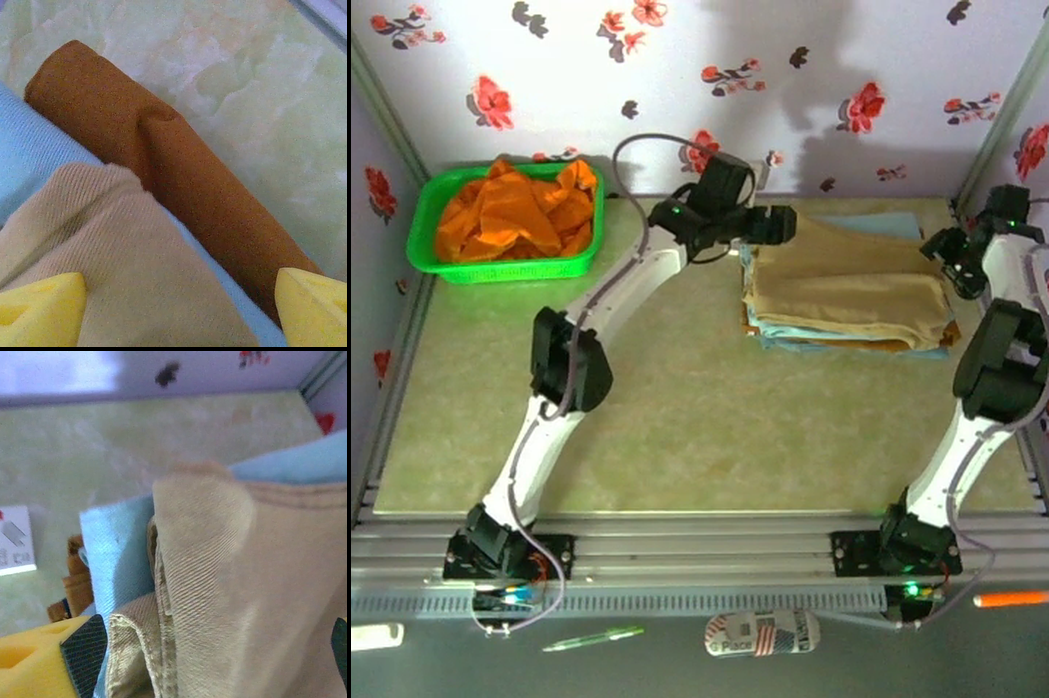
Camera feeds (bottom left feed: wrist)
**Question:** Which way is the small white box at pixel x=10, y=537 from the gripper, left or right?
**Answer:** Left, that's it.

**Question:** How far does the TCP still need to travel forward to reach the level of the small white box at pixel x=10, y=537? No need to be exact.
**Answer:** 0.12m ahead.

